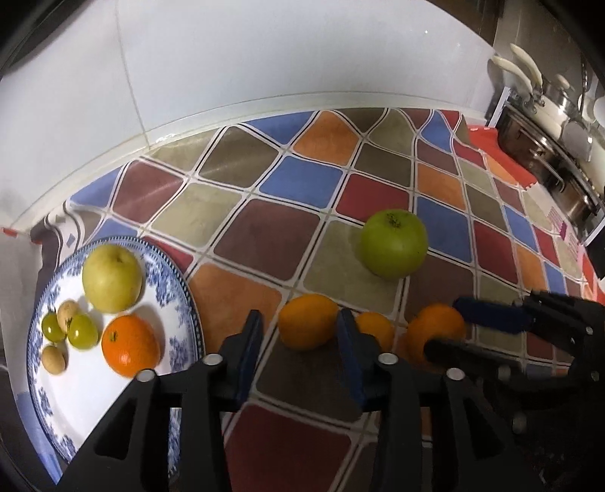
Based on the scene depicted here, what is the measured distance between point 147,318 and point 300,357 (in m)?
0.109

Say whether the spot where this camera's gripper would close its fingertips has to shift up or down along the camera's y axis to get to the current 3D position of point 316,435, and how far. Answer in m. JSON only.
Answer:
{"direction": "down", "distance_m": 0.070}

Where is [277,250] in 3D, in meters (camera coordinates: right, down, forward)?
(-0.017, -0.005, 0.177)

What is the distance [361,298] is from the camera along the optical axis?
0.158m

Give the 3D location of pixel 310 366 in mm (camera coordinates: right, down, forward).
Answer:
(7, 67, 132)

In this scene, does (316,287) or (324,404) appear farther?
(316,287)

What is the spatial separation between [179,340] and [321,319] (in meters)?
0.089

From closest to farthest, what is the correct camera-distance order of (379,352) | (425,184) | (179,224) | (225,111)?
(379,352)
(179,224)
(225,111)
(425,184)

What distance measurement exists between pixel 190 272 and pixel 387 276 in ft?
0.472

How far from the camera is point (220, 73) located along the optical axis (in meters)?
0.172

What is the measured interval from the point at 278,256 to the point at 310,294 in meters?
0.053

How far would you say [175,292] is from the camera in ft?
0.464

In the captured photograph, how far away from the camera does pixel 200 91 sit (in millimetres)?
178

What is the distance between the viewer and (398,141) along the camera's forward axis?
0.283 metres

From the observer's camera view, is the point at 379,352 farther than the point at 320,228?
No

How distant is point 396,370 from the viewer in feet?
0.226

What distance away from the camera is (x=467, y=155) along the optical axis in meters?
0.300

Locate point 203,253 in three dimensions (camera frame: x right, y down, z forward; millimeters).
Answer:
(-76, -3, 173)

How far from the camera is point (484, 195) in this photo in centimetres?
24.2

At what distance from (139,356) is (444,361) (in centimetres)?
16.9

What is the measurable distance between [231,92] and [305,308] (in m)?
0.230

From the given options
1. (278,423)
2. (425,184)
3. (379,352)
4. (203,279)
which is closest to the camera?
(379,352)

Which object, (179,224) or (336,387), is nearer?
(336,387)

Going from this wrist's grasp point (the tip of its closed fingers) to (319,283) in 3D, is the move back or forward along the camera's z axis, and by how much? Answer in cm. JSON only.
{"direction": "forward", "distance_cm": 3.3}

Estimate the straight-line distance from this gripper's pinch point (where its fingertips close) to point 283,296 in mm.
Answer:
29

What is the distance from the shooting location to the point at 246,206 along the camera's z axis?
201mm

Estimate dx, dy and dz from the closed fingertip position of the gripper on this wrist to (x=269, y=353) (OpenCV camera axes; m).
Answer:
(-0.018, 0.025, 0.005)
